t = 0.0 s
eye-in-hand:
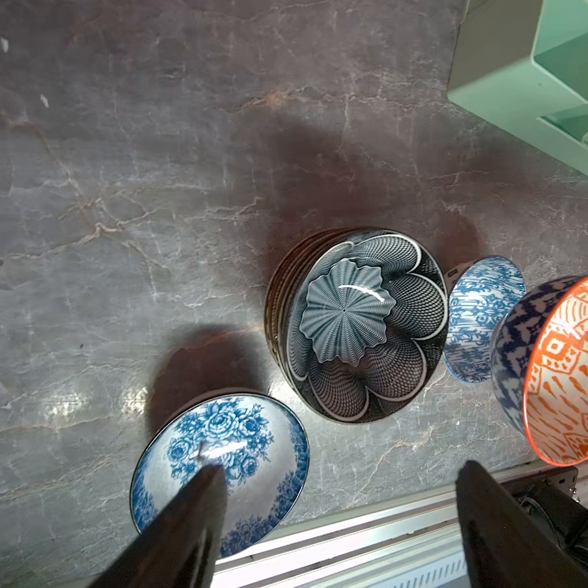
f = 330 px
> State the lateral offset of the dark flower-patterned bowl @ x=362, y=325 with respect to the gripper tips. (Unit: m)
Maybe 0.018 meters to the right.
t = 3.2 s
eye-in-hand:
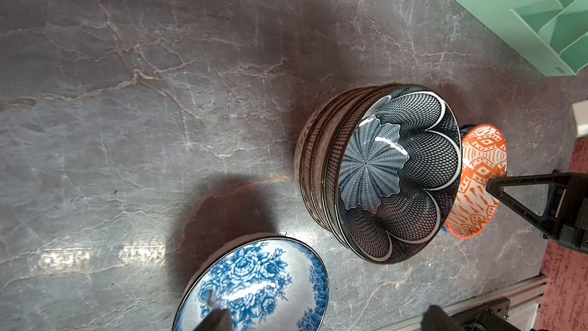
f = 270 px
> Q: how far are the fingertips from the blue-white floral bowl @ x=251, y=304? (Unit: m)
It measures 0.177 meters.
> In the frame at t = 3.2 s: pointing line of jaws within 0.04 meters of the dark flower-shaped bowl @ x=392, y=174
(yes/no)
no
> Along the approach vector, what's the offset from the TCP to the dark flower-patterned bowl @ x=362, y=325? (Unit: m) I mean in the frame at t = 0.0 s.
It's 0.148 meters.
